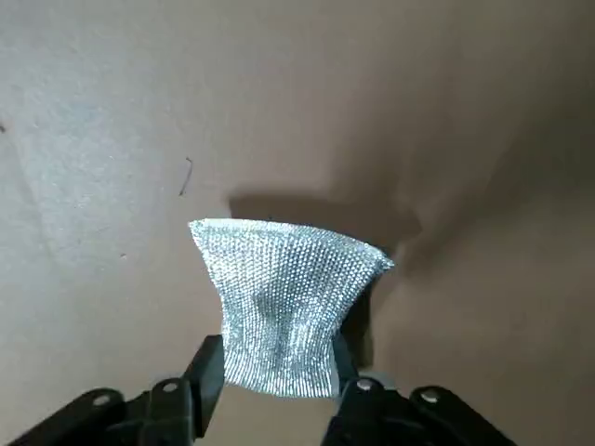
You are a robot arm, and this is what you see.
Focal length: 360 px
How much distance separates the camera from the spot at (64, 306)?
It's 21.6 centimetres away.
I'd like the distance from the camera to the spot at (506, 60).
The depth is 14.3 centimetres.
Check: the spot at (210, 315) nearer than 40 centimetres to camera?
Yes
